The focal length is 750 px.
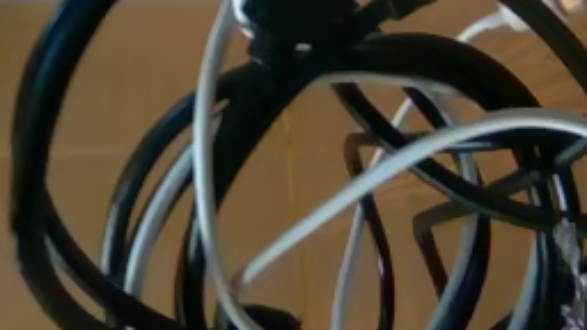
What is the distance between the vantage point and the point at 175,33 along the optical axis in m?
1.014

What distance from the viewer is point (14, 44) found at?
0.959 meters

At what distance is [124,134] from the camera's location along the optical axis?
0.973 m

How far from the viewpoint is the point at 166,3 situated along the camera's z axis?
1.020 meters

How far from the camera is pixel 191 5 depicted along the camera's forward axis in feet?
3.368

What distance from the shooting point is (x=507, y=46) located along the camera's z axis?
456 millimetres
